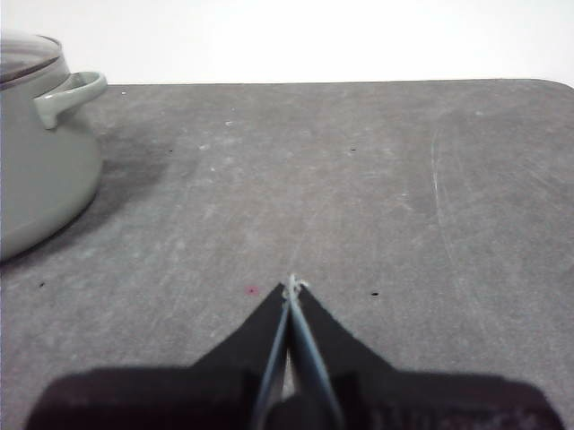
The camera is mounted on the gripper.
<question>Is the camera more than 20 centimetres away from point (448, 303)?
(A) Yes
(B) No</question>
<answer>A</answer>
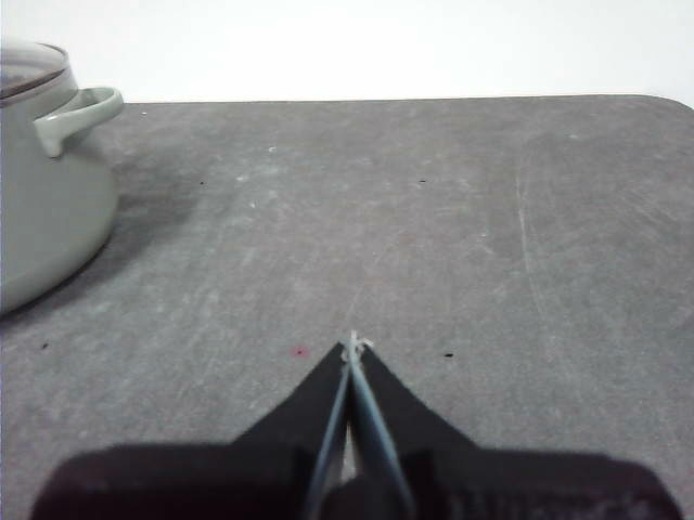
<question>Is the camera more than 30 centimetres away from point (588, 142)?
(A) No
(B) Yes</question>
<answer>B</answer>
